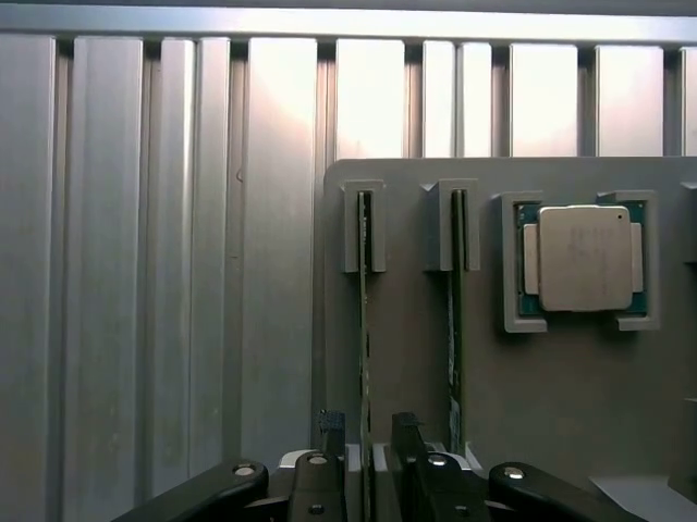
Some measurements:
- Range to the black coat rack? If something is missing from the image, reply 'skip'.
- skip
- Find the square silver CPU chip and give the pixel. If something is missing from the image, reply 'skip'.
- (577, 258)
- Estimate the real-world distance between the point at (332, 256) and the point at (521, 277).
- 79 millimeters
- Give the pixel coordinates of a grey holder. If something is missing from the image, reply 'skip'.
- (412, 359)
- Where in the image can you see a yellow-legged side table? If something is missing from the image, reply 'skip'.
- skip
